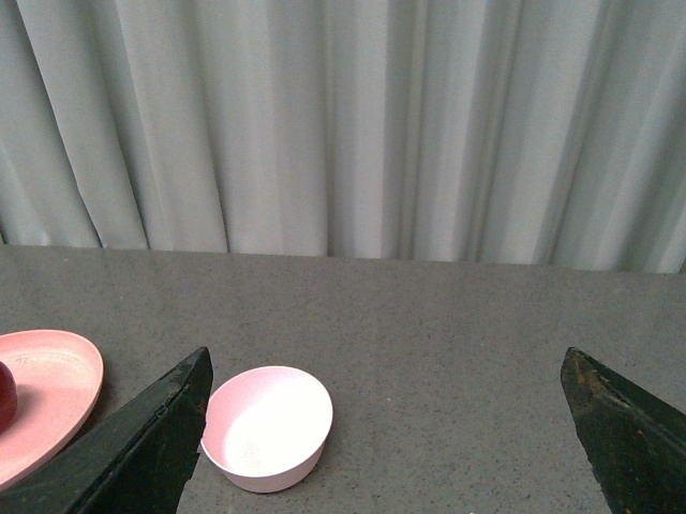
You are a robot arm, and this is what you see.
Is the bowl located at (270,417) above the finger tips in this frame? No.
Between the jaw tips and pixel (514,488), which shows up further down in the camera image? Pixel (514,488) is further down in the camera image.
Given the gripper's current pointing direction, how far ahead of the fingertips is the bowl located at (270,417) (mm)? 225 mm.
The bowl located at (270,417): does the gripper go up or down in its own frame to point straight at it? Move down.
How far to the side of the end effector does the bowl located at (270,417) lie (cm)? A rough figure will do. Estimate: 8 cm left.
